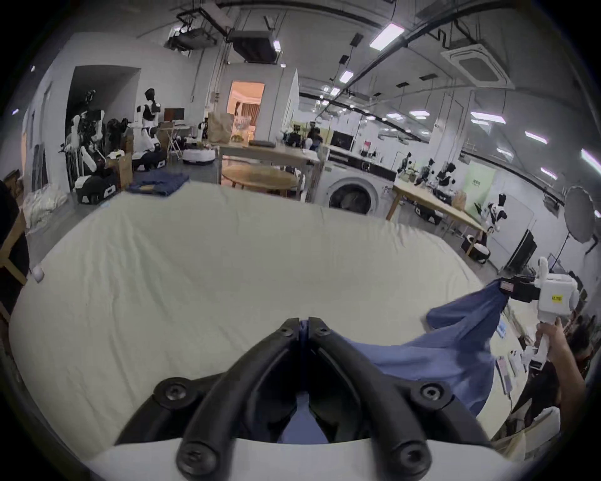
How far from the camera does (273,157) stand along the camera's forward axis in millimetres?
1259

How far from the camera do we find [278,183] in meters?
1.511

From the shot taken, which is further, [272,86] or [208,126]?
[272,86]

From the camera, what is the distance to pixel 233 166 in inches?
68.03

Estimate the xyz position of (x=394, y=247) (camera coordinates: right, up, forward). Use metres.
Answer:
(0.412, -0.027, 0.714)

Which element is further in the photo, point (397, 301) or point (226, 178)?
point (226, 178)

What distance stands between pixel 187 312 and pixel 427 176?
5.908 m

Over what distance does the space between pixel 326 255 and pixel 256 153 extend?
1072 millimetres

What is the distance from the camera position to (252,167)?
6.007 ft

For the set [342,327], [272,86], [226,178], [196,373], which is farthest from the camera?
[272,86]

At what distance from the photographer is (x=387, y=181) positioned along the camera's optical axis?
4.045 ft

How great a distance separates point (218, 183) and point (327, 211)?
1.187m

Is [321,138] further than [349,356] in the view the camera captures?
Yes

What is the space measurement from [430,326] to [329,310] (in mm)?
313

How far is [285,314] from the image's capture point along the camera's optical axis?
0.345m

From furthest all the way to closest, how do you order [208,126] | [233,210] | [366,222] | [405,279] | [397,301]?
1. [208,126]
2. [366,222]
3. [233,210]
4. [405,279]
5. [397,301]

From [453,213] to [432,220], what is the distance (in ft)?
8.846

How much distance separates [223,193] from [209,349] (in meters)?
0.689

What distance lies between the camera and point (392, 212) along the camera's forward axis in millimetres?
1419

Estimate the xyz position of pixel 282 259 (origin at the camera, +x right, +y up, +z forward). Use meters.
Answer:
(-0.050, -0.050, 0.486)

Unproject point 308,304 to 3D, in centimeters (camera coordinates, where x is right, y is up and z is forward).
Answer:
(1.7, -14.1, 38.2)

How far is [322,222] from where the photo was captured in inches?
29.59

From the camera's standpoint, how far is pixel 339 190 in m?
1.312
